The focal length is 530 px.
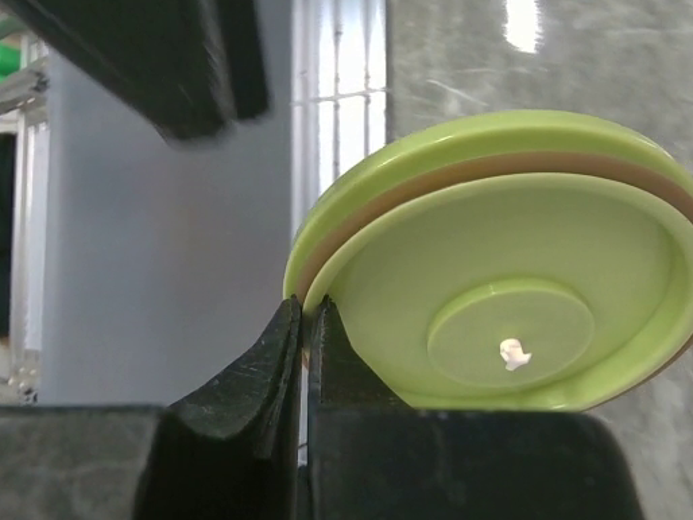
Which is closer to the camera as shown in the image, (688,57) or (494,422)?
(494,422)

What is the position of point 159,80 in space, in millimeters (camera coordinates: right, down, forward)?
(-34, -33, 95)

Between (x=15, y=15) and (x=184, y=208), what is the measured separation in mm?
453

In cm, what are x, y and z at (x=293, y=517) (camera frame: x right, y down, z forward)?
(-0.7, 3.6, 7.4)

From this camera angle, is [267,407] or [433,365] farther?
[433,365]

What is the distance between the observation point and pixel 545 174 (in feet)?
0.36

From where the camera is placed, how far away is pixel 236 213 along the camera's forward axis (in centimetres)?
49.1

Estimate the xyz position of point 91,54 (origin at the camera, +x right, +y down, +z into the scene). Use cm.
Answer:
(-4.6, -3.7, 9.2)

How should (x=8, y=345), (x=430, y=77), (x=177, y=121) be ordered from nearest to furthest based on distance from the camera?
(x=177, y=121), (x=430, y=77), (x=8, y=345)

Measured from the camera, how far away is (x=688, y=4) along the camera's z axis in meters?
0.31

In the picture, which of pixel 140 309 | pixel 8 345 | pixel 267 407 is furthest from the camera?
pixel 8 345

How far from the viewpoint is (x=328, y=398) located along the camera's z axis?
0.08 meters

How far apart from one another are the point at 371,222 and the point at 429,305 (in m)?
0.04

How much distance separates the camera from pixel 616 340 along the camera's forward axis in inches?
6.42

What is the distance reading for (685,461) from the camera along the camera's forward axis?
30.3 cm

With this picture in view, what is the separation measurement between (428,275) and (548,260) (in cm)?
3.1

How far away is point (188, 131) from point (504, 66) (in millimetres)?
319

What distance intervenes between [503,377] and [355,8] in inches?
14.12

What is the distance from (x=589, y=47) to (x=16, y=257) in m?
0.72

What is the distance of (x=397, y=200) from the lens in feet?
0.39

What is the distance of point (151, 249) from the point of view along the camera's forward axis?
1.812 feet

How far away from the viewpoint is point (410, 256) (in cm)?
13.9

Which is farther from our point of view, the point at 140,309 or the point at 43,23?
the point at 140,309
